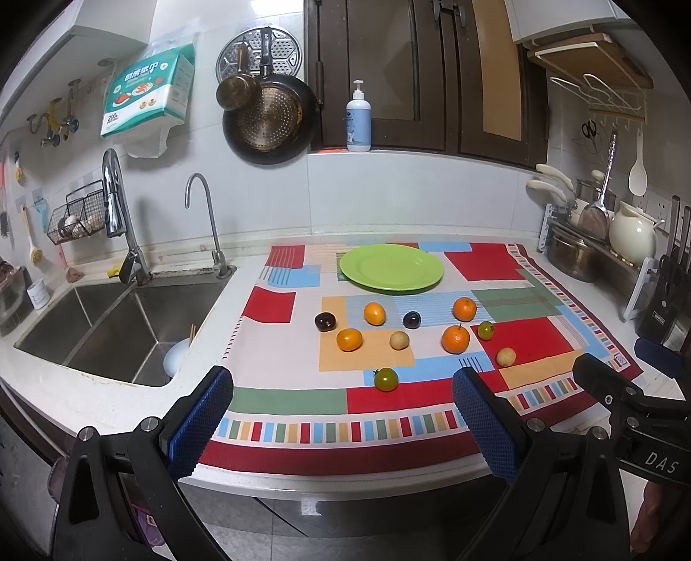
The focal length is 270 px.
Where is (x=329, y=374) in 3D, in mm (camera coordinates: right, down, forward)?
(-17, 104, 328)

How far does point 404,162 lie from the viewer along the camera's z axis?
23.03 inches

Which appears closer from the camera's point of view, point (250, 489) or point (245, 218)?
point (250, 489)

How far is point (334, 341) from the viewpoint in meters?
0.383

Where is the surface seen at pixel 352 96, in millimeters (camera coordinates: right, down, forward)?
(25, -510, 547)

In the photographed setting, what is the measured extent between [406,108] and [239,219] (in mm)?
544

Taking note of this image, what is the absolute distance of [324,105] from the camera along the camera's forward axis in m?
0.557

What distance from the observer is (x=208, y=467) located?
0.206 meters

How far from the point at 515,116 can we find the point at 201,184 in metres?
0.947

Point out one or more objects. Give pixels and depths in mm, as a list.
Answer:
- colourful patchwork cloth [268, 358]: 351 mm
- steel sink [117, 319]: 509 mm
- green plate [391, 268]: 575 mm
- soap bottle [359, 119]: 529 mm

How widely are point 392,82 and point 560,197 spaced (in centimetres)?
57.5

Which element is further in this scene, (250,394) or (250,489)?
(250,394)

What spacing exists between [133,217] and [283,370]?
0.704 meters

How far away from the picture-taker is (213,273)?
61.4cm

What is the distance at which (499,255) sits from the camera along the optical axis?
63.9cm

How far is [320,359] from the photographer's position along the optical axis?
0.353 m

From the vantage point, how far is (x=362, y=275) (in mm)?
533

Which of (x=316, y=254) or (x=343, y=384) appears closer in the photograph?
(x=343, y=384)
